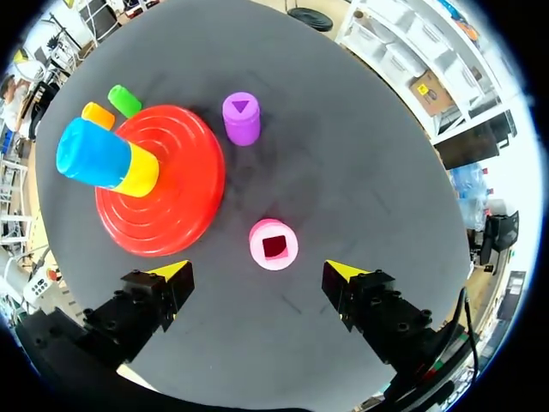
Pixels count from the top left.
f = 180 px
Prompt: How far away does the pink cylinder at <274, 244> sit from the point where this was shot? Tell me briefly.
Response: Somewhere near 13.1 centimetres.

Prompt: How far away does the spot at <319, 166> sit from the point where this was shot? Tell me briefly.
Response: Somewhere near 19.0 centimetres.

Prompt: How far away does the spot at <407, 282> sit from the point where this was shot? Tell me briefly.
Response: Somewhere near 18.1 centimetres.

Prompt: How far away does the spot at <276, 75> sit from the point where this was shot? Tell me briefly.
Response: Somewhere near 19.8 centimetres.

